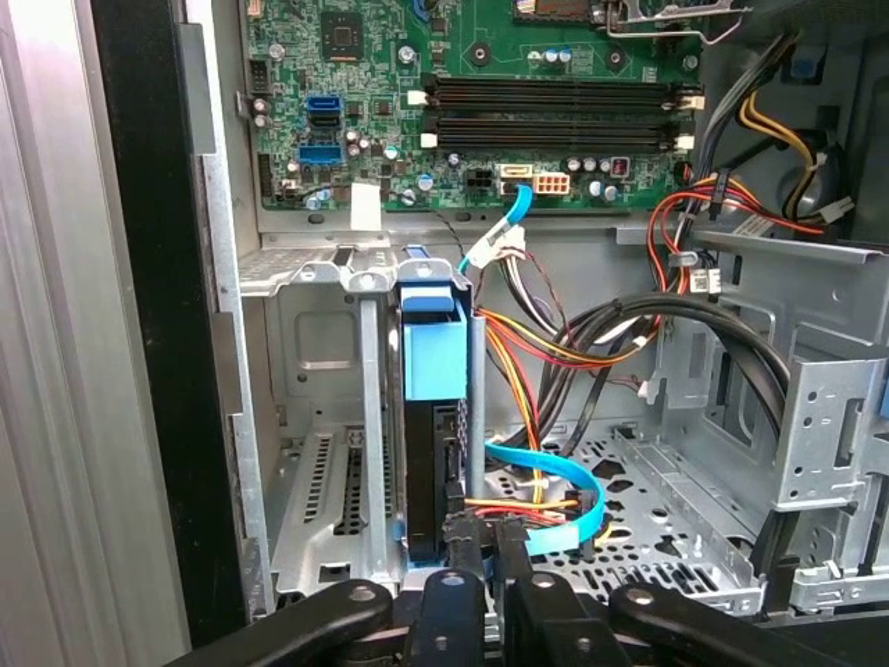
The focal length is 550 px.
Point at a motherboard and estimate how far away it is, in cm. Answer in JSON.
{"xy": [446, 103], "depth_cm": 28.9}
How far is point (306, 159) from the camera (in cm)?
29.2
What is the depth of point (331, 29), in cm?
28.0
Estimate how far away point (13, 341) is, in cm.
31.8
